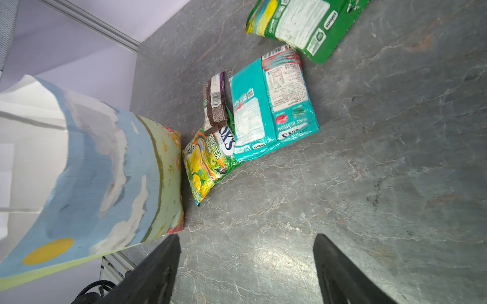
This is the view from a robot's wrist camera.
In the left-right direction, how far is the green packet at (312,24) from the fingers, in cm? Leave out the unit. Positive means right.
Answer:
+8.9
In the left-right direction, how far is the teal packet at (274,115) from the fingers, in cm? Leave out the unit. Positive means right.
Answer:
+4.3
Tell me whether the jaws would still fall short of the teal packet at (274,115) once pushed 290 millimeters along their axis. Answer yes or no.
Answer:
no
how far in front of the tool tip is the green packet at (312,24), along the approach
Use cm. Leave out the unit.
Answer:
20.4
